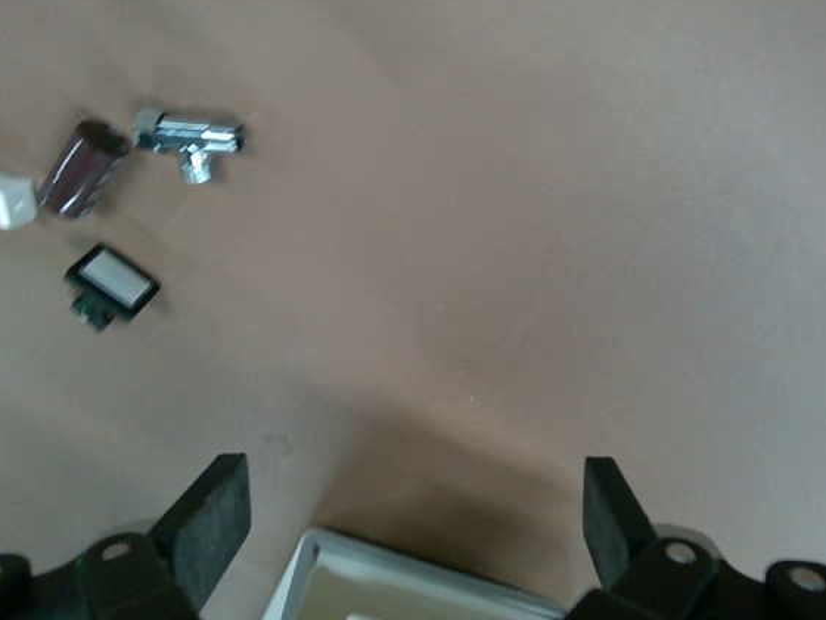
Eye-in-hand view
**Question:** how far the metal fitting from gripper fingers
**Answer:** 25.1 cm

